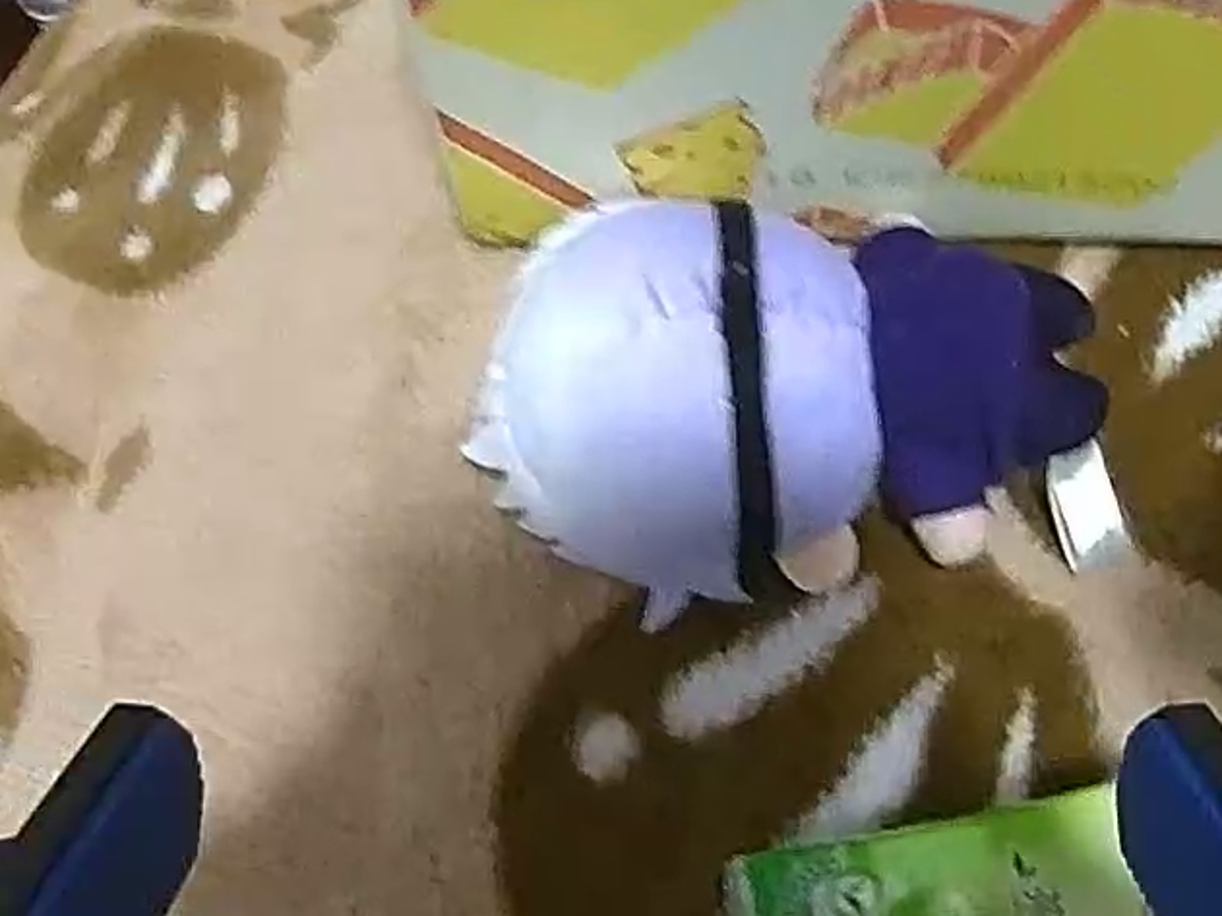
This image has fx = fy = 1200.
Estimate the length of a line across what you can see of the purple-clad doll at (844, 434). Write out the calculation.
Physical size ~ 10.0 cm
Endpoints: (484, 390), (1047, 459)
Size in pixels = sqrt((1047 - 484)**2 + (459 - 390)**2) = 567 px
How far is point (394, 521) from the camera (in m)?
0.231
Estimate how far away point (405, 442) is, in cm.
24.0
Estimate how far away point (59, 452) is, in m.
0.263
